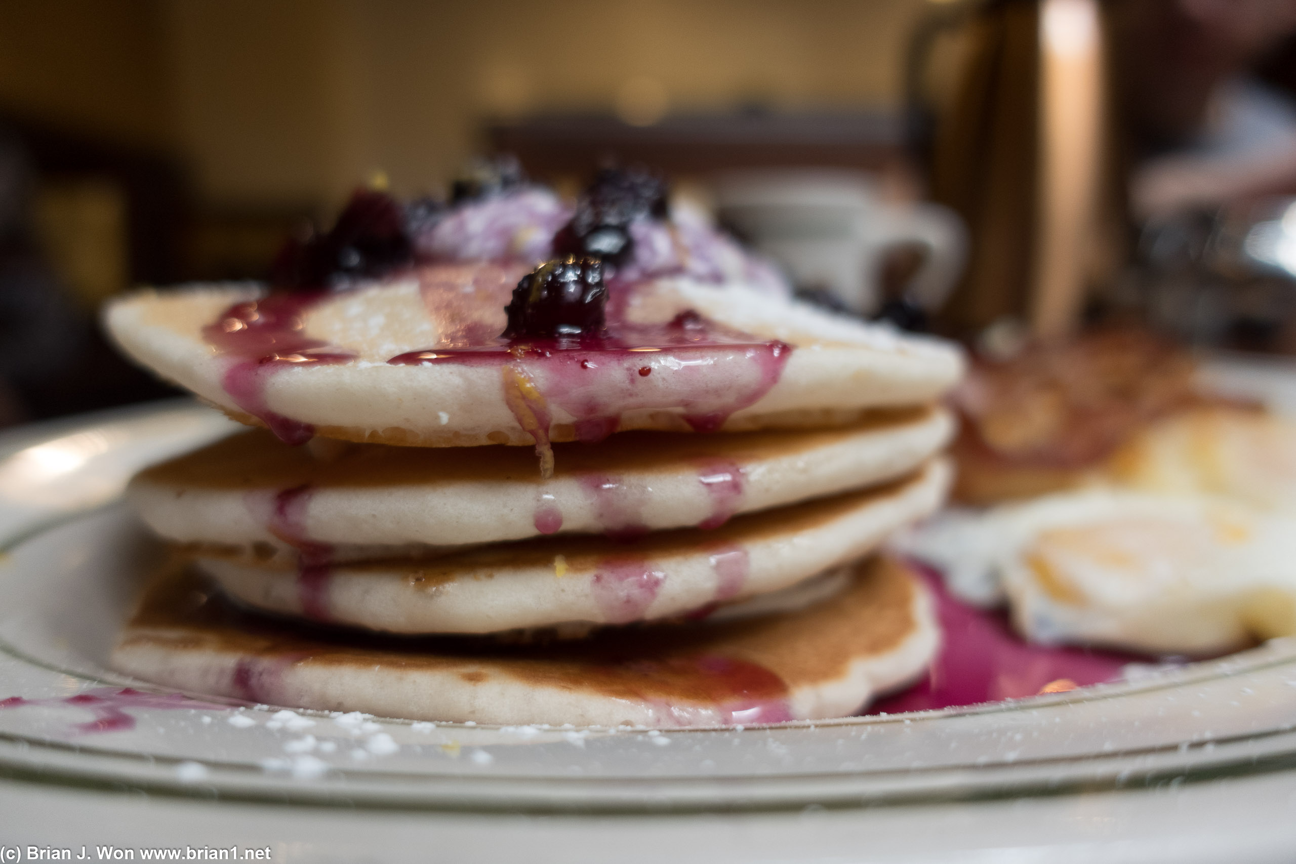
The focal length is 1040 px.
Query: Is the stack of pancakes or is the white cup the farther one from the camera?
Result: The white cup
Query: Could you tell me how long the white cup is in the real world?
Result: 9.0 centimetres
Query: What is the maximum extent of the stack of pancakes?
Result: 12.5 centimetres
